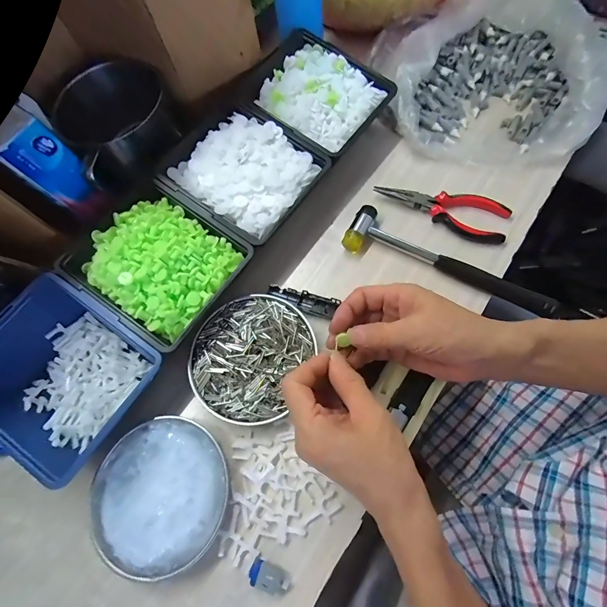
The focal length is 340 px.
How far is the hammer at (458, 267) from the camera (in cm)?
38.0
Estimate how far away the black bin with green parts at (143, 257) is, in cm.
36.5
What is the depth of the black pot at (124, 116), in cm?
43.0
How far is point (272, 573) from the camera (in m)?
0.289
